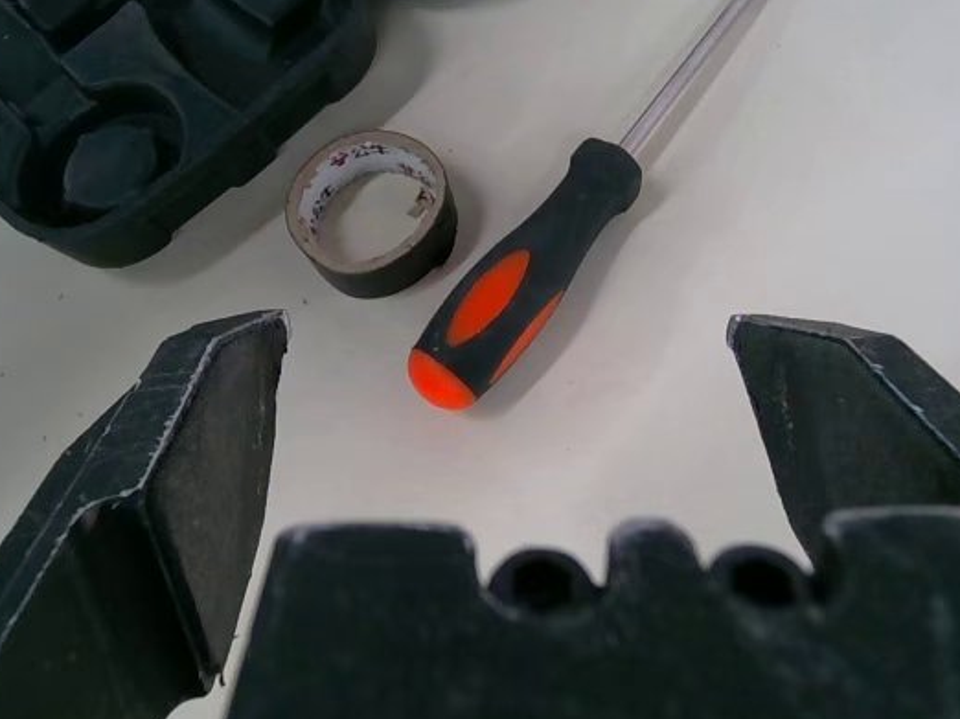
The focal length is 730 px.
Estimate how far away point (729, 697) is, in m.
0.041
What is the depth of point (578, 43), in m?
0.235
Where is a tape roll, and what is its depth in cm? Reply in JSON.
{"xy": [368, 153], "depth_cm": 22.5}
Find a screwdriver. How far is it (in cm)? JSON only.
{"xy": [502, 304], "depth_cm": 19.1}
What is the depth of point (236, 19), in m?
0.265
